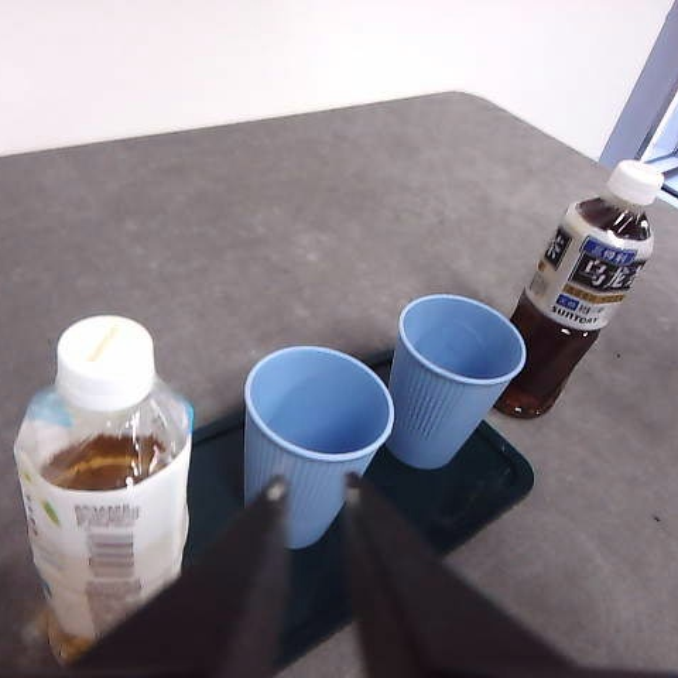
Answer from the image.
If this photo were flipped upside down, would the dark bottle near (596, 253) appear below the white cap near (106, 367)?
[A] no
[B] yes
Answer:
B
In the camera's image, would moving the dark bottle near (596, 253) straight to the right head it toward the white cap near (106, 367)?
[A] yes
[B] no
Answer:
B
Does hugging the right side of the frame give more or less clearance from the dark bottle near (596, 253) than hugging the left side?
[A] less
[B] more
Answer:
A
If y increases upward from the bottom of the image, is the y of the white cap near (106, 367) minus the y of the dark bottle near (596, 253) positive or negative?
[A] positive
[B] negative
Answer:
B
If the two objects were slid sideways until they lined up along the camera's line of sight, which would be blocked from view, the dark bottle near (596, 253) or the white cap near (106, 367)?
[A] the dark bottle
[B] the white cap
Answer:
A
With columns numbered from the left edge, is the column shift that would bring the white cap near (106, 367) to the centre positive or negative?
[A] positive
[B] negative
Answer:
A
